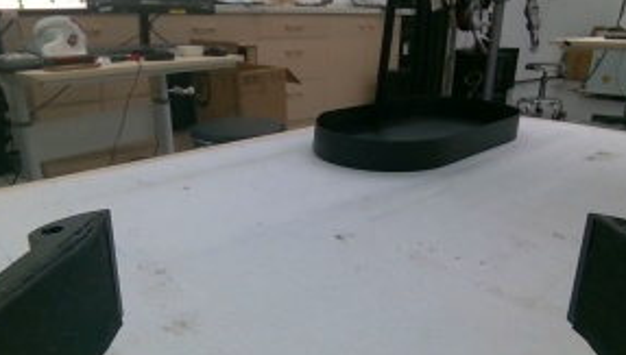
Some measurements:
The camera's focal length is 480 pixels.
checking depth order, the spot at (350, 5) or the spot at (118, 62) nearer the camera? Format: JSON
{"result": "spot at (118, 62)"}
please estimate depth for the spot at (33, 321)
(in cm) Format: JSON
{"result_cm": 6}
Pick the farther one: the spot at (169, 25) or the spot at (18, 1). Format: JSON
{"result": "spot at (169, 25)"}
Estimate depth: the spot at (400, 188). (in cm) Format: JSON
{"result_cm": 40}
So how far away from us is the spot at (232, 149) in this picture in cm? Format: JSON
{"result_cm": 51}
